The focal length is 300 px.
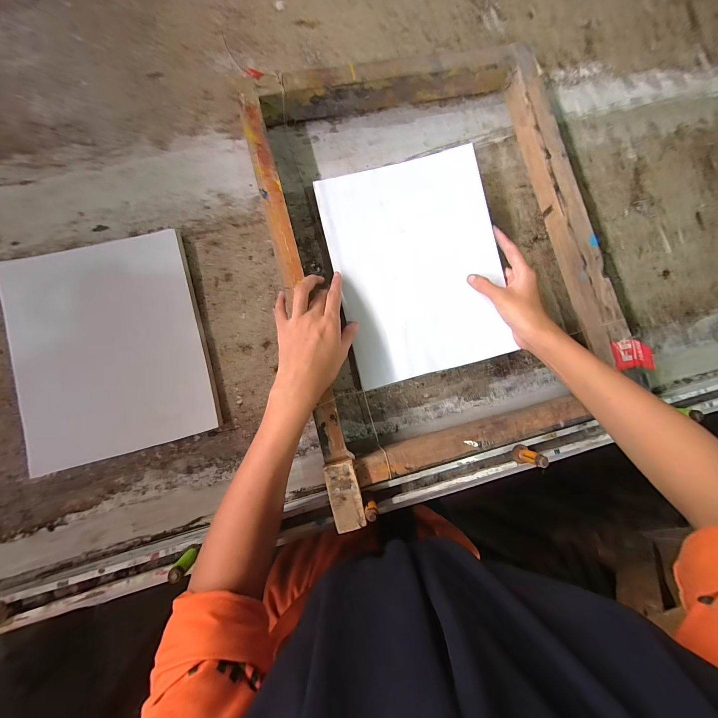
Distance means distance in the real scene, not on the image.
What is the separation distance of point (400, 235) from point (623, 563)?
0.834 m

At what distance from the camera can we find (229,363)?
0.377 meters

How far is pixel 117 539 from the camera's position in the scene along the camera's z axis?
34.4 cm

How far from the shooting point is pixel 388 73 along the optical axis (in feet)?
1.271

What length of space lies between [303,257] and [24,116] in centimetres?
39.3

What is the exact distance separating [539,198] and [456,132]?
0.156m

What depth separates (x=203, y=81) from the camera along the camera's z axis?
1.376 ft

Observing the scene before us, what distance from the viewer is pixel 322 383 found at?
300 mm

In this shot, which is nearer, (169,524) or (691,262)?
(169,524)

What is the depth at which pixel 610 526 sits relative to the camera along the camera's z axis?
822 millimetres

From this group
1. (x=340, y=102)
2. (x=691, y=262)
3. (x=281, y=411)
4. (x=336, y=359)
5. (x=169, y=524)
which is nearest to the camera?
(x=281, y=411)

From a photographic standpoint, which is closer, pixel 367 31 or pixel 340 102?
pixel 340 102

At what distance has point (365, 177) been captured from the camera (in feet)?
1.266

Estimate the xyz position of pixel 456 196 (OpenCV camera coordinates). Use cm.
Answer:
(12.3, -20.5, 38.2)

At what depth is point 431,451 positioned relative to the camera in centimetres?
34.0

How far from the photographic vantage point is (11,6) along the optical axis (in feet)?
1.328

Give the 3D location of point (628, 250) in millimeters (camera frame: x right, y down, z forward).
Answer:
(394, -158, 441)

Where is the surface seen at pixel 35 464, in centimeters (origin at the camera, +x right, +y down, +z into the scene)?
(-35.5, 11.5, 33.1)

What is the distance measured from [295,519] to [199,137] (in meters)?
0.506

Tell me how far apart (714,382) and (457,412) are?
1.134ft

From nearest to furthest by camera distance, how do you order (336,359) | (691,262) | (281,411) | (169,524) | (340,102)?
1. (281,411)
2. (336,359)
3. (169,524)
4. (340,102)
5. (691,262)

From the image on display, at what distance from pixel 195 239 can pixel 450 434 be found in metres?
0.398
